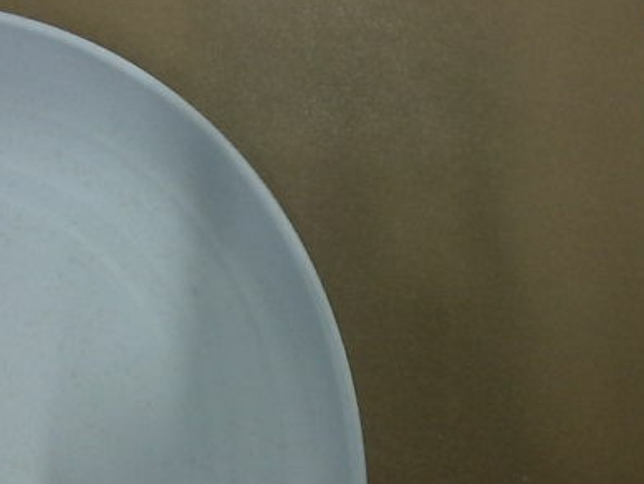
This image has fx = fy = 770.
Euclidean the spot at pixel (293, 214)–the spot at pixel (489, 156) (meters): 0.054
distance from camera to the spot at pixel (293, 214) (meters): 0.199
depth margin the spot at pixel (489, 156) over the spot at pixel (224, 150) (meters): 0.029
the spot at pixel (278, 52) distance from lens (meters): 0.210
the spot at pixel (68, 214) range from camera (meters): 0.192
viewer distance to the spot at pixel (571, 292) (meters): 0.194
camera-to-spot at pixel (469, 479) distance (meters): 0.184
